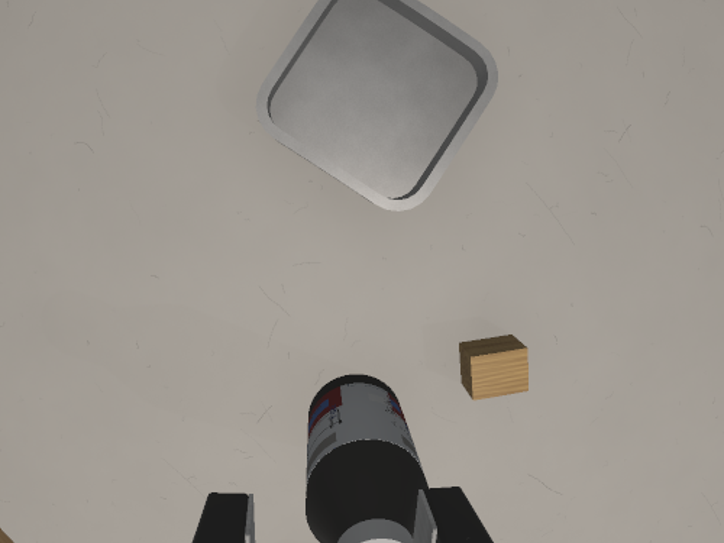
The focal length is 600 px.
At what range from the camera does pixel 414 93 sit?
30.8 cm

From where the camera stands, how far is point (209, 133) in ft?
1.001

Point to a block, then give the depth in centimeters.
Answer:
[494, 367], 31.1 centimeters

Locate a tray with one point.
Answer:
[377, 90]

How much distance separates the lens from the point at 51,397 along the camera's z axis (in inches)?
12.69

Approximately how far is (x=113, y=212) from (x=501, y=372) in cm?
22.9

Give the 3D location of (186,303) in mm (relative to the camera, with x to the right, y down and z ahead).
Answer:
(-97, 18, 319)

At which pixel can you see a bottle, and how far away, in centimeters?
(364, 485), 22.4 centimeters

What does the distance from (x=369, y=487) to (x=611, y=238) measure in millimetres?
208

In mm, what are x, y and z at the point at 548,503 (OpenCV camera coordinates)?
(125, 149, 360)

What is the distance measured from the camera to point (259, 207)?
0.314 m

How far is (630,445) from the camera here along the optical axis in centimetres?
35.8

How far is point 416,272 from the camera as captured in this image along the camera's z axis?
327mm

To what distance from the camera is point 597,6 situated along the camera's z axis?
12.20 inches

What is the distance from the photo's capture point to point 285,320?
326mm
